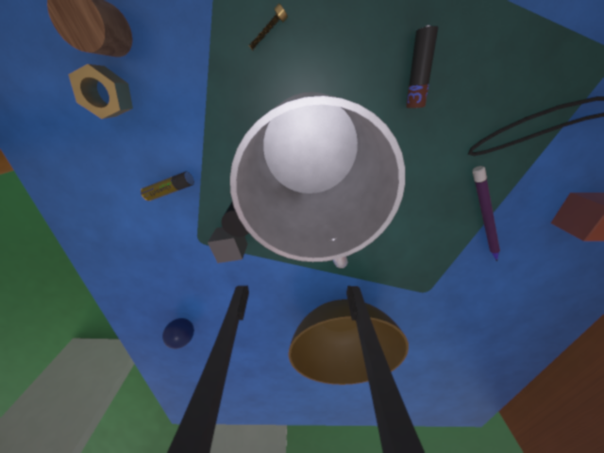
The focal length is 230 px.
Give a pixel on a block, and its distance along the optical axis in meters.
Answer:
[226,246], 0.235 meters

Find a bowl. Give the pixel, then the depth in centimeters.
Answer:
[341,343], 35.4 centimeters

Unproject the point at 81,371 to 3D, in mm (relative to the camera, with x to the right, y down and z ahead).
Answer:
(-1595, 1048, 1666)

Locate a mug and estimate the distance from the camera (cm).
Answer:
[317, 178], 22.3 cm

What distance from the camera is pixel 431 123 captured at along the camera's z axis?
0.202m

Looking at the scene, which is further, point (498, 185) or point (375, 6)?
point (498, 185)

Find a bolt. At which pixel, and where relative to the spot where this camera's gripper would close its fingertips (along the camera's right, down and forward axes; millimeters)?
[269, 26], offset (-21, -177, 32)

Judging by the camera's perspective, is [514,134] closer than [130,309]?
Yes

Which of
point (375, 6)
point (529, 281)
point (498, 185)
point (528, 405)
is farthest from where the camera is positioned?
point (528, 405)

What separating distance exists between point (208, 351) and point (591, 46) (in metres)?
0.552

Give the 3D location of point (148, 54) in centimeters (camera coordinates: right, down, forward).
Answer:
(-11.9, -13.3, 17.8)

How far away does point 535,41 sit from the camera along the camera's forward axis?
17.3 cm

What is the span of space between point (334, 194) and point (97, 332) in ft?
8.174

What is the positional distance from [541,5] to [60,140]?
15.81 inches

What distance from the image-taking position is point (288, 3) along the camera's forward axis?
16.1 cm

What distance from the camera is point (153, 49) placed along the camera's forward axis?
17.7 centimetres

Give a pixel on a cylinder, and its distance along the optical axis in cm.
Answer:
[92, 25], 14.7 cm

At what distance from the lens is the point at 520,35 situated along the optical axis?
0.171 m

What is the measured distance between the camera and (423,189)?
23.3 cm

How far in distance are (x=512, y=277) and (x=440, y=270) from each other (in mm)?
103

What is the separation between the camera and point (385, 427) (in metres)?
0.078

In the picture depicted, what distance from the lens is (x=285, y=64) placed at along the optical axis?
0.589ft

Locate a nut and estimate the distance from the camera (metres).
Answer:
(92, 94), 0.185 metres
